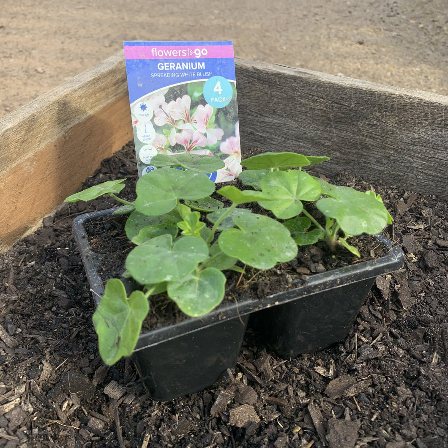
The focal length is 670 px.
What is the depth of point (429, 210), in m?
0.364
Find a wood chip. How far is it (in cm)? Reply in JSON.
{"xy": [317, 420], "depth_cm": 28.4}
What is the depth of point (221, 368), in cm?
28.9
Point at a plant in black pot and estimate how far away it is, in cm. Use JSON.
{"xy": [219, 246], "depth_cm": 26.4}
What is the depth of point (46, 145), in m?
0.360
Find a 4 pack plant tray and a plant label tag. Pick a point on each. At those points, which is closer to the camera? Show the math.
4 pack plant tray: at (228, 325), depth ≈ 27.1 cm
Plant label tag: at (184, 102), depth ≈ 34.9 cm
Comparison: 27.1 < 34.9
Closer to the camera: 4 pack plant tray
